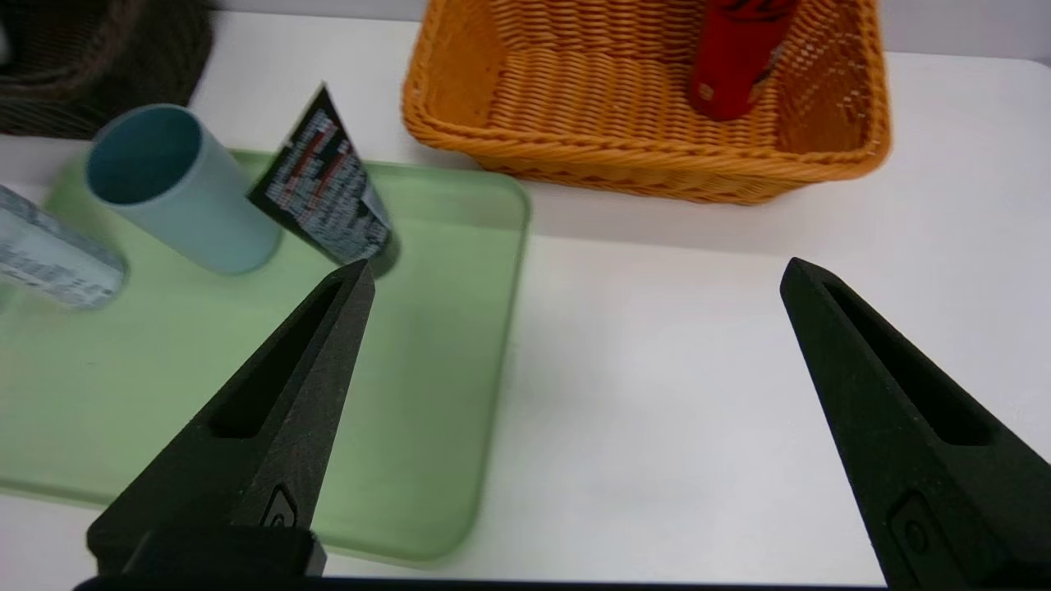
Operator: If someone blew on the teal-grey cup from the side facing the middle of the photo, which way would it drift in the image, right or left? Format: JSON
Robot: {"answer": "left"}
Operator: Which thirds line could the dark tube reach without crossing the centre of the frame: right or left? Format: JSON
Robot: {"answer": "left"}
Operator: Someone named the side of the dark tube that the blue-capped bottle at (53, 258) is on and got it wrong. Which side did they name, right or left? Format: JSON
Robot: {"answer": "right"}
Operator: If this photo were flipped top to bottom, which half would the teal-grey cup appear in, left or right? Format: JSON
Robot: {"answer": "left"}
